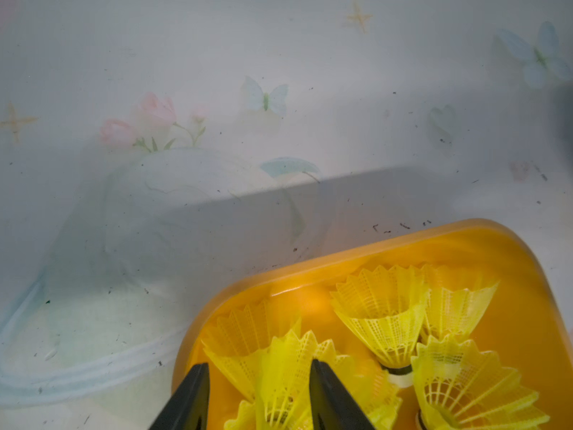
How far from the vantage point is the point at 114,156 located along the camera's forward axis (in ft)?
0.579

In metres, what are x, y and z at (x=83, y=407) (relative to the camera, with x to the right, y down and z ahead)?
(-0.133, 0.118, 0.136)

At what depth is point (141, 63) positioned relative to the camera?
0.657 feet

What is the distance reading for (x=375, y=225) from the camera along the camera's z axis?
0.232 meters

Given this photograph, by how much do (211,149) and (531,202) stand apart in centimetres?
34.6

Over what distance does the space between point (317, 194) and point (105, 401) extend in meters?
0.214

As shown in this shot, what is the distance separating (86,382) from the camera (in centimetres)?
13.9

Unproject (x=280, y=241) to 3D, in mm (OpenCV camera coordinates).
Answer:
(-7, 22, 201)

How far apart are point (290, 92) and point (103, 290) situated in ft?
0.732

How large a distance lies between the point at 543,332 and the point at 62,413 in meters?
0.311

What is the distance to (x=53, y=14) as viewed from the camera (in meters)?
0.187

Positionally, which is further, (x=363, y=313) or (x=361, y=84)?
(x=361, y=84)

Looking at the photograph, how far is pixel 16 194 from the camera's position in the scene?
150mm

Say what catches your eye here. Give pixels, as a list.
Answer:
- upright shuttlecock (280, 376)

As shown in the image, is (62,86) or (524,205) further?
(524,205)

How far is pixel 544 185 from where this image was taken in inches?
12.22

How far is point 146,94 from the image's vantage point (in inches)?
7.70
